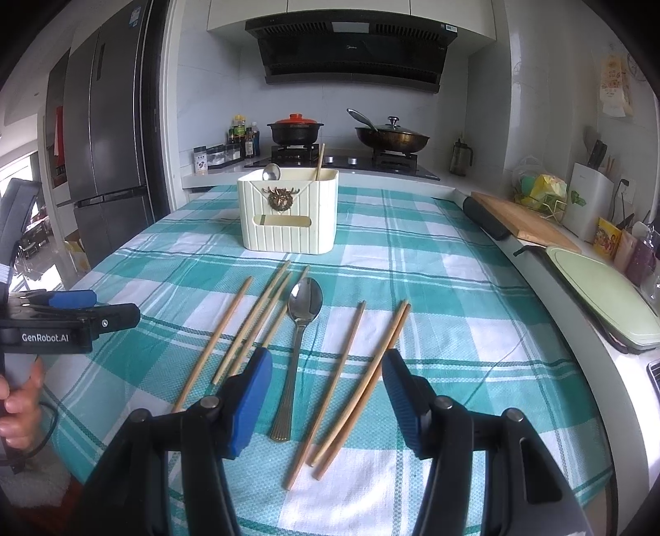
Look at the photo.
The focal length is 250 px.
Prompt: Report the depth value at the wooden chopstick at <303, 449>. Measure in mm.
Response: 166 mm.

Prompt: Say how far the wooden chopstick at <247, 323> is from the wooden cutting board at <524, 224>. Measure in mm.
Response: 573 mm.

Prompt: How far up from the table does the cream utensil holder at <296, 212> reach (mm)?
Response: 123 mm.

